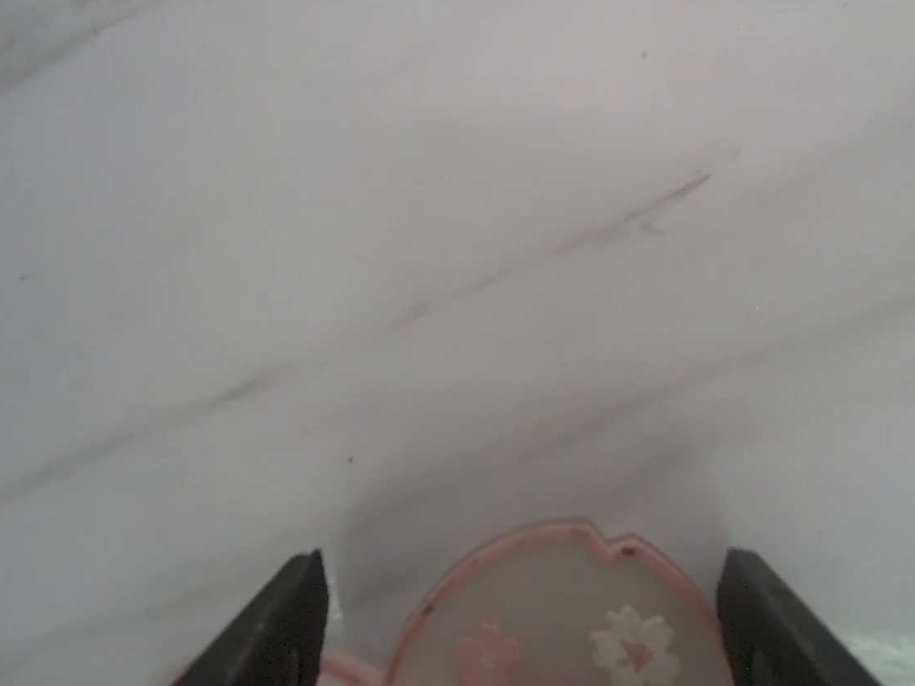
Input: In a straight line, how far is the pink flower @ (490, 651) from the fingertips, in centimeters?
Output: 1.5 cm.
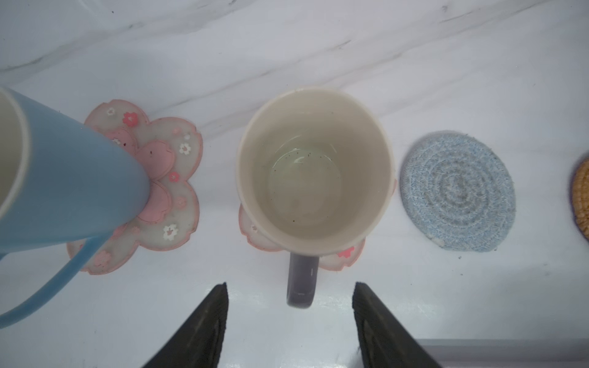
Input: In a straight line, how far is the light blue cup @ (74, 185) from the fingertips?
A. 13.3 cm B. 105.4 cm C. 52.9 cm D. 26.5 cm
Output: A
